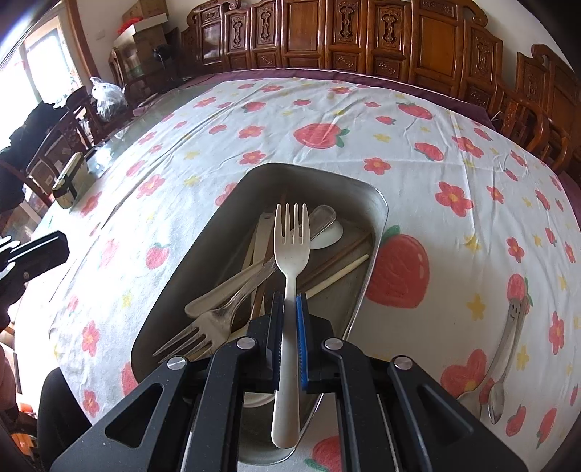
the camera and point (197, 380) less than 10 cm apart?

Yep

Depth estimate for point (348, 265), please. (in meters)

0.189 m

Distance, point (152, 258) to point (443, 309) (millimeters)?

297 mm

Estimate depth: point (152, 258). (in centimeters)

21.8 cm

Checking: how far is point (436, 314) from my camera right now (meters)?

0.154 m

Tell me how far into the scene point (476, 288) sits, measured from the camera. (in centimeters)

15.7 cm

